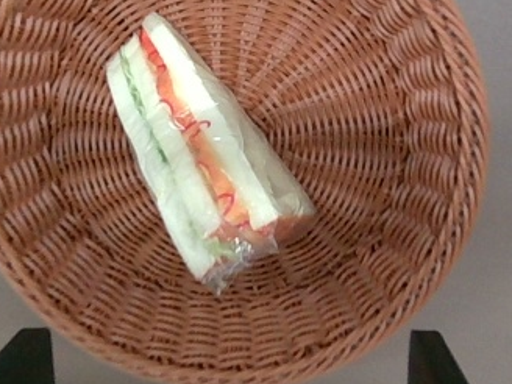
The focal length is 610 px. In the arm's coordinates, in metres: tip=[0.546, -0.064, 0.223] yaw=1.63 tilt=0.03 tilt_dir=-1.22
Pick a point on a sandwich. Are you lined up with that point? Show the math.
Sandwich: pixel (230, 200)
Going straight down, the gripper lands at: (257, 226)
Offset right in the image ≈ -0.012 m
Offset up in the image ≈ 0.011 m
Image right, in the arm's axes = (cos(yaw), sin(yaw)) = (cos(1.63), sin(1.63)) = (-0.059, 0.998)
Image up, in the arm's axes = (-sin(yaw), cos(yaw)) = (-0.998, -0.059)
Move = offset right * image right + offset up * image up = -0.012 * (-0.059, 0.998) + 0.011 * (-0.998, -0.059) = (-0.010, -0.013) m
New position = tip + move = (0.546, -0.064) + (-0.010, -0.013) = (0.536, -0.077) m
Distance to move = sqrt((-0.010)^2 + (-0.013)^2) = 0.016 m
Lined up (within 0.02 m)? 0.016 < 0.02, so yes
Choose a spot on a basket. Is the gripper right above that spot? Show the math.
Basket: pixel (333, 35)
Going straight down, the gripper lands at: (257, 226)
Offset right in the image ≈ 0.040 m
Offset up in the image ≈ 0.082 m
Image right, in the arm's axes = (cos(yaw), sin(yaw)) = (cos(1.63), sin(1.63)) = (-0.059, 0.998)
Image up, in the arm's axes = (-sin(yaw), cos(yaw)) = (-0.998, -0.059)
Move = offset right * image right + offset up * image up = 0.040 * (-0.059, 0.998) + 0.082 * (-0.998, -0.059) = (-0.084, 0.035) m
New position = tip + move = (0.546, -0.064) + (-0.084, 0.035) = (0.462, -0.029) m
Distance to move = sqrt((-0.084)^2 + 0.035^2) = 0.091 m
Lined up (within 0.02 m)? 0.091 >= 0.02, so no
